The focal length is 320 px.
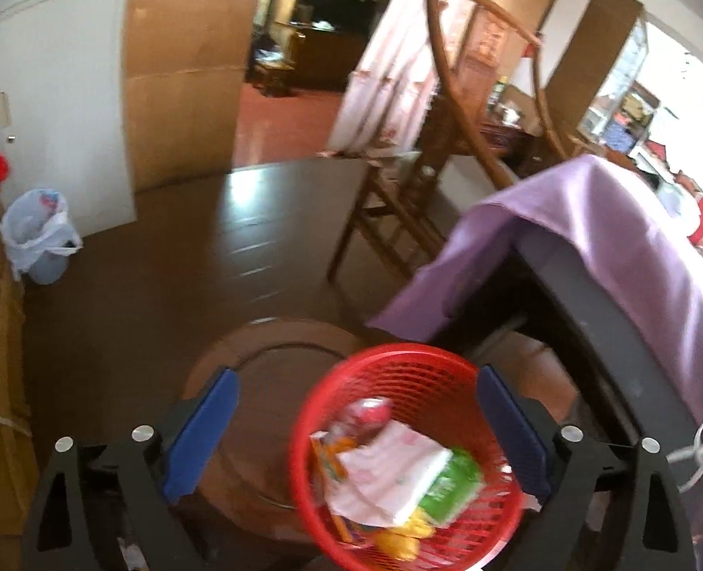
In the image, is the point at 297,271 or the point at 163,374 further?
the point at 297,271

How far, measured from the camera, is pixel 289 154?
1.754 meters

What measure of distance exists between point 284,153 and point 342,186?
54.3cm

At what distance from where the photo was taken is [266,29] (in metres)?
2.510

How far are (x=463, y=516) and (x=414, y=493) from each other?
0.077 meters

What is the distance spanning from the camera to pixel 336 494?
22.7cm

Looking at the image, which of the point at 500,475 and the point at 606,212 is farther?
the point at 500,475

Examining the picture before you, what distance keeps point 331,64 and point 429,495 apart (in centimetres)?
342.0

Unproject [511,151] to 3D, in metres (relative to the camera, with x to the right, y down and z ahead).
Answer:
(1.188, -0.997, 1.978)

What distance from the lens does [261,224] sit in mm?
1149

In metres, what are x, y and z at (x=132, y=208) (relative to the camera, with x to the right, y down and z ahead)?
(-0.784, -0.271, 0.908)

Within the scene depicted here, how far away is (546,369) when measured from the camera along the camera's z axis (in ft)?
3.498

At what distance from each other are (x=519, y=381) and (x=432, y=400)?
0.907m

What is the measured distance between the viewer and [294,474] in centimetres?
17.9

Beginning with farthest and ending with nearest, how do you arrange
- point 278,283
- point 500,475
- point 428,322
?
1. point 278,283
2. point 428,322
3. point 500,475

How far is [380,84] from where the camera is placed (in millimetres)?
1554

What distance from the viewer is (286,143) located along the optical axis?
182.8 cm

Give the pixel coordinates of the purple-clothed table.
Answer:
(665, 261)
